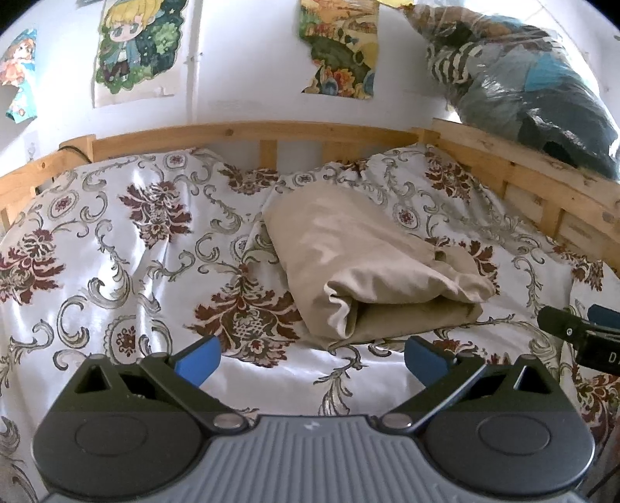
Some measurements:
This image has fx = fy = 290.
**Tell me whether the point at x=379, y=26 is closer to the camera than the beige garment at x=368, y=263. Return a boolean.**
false

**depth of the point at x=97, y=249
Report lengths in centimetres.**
It's 34.7 centimetres away.

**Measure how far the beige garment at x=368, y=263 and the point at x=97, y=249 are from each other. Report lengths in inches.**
~15.4 inches

